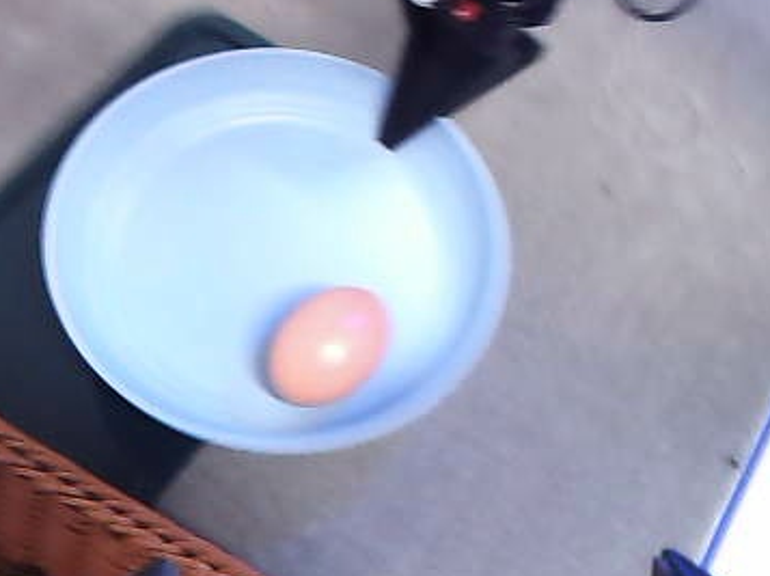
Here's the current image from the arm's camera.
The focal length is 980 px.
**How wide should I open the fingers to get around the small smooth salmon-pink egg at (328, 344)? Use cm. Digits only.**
5.1

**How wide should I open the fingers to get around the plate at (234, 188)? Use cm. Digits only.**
19.9

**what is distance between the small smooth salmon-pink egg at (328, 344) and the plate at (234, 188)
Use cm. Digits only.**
10.1

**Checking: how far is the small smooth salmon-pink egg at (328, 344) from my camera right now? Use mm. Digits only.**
416

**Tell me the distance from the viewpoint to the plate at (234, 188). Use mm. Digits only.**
463

